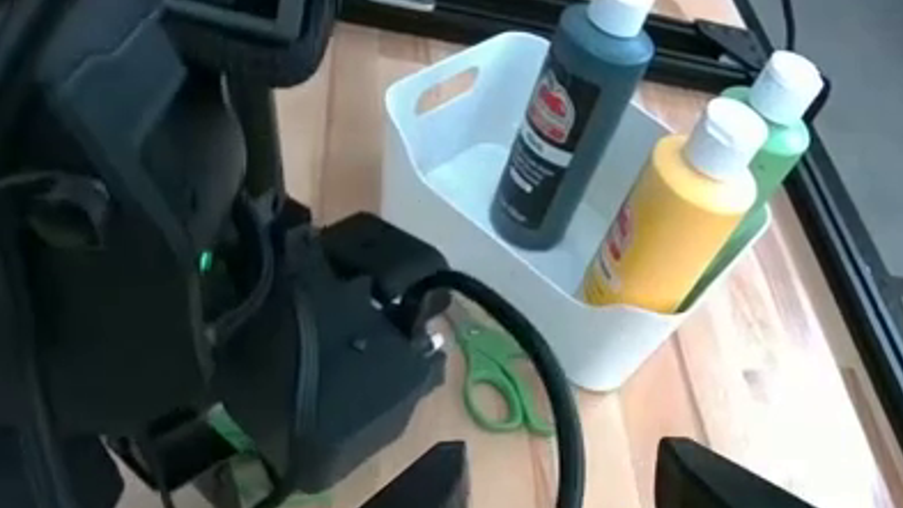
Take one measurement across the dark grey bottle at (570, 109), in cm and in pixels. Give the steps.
True size ≈ 4.6 cm
Edges: (533, 91), (613, 130)
Apparent size = √((613 − 533)² + (130 − 91)²) = 89 px
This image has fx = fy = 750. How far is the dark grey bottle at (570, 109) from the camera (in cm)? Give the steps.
Distance = focal length × true size / apparent size = 750 × 4.6 / 89 = 38.8 cm
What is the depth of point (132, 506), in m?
0.31
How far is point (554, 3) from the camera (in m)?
0.61
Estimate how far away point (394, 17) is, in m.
0.55
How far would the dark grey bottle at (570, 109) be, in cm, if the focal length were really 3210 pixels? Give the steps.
Distance = focal length × true size / apparent size = 3210 × 4.6 / 89 = 165.9 cm
